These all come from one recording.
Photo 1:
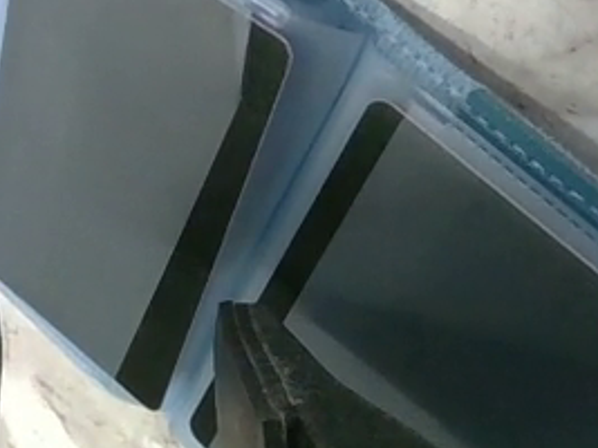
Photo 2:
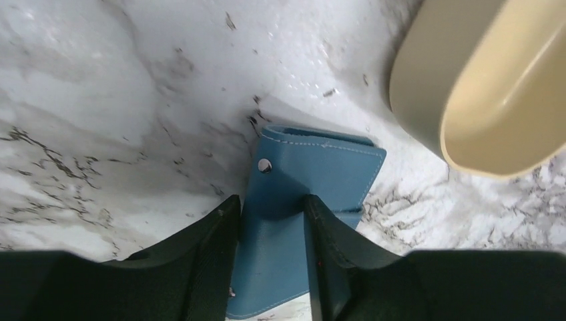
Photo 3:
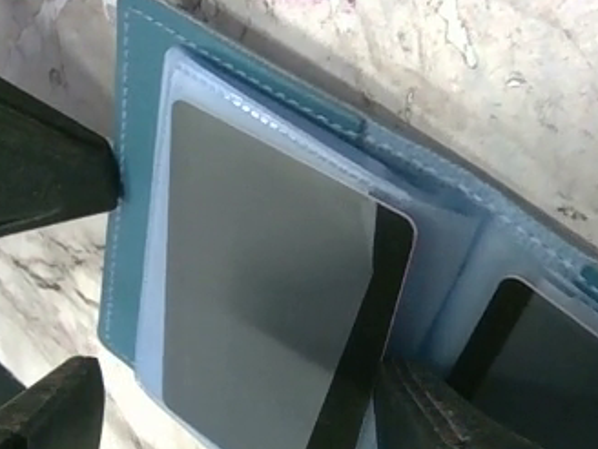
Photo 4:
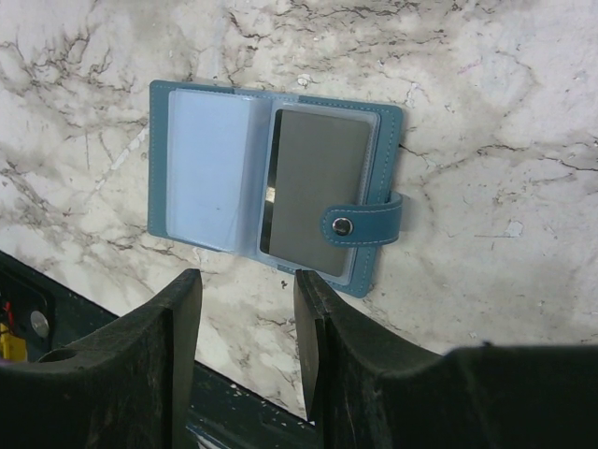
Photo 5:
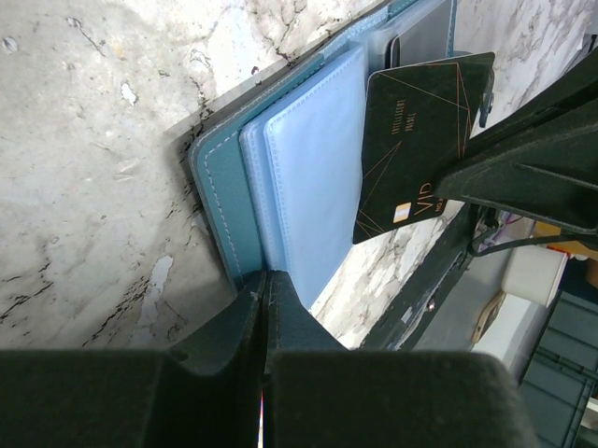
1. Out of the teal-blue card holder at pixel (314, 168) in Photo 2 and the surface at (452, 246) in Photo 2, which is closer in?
The teal-blue card holder at pixel (314, 168) in Photo 2 is nearer the lens.
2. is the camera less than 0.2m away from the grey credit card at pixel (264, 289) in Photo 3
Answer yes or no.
Yes
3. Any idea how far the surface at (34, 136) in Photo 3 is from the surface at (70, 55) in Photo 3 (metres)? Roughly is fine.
~0.04m
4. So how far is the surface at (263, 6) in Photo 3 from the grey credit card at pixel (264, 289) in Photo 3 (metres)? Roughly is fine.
Straight line: 0.05m.
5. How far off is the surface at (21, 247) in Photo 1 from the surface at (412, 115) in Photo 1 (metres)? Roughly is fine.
Around 0.09m.
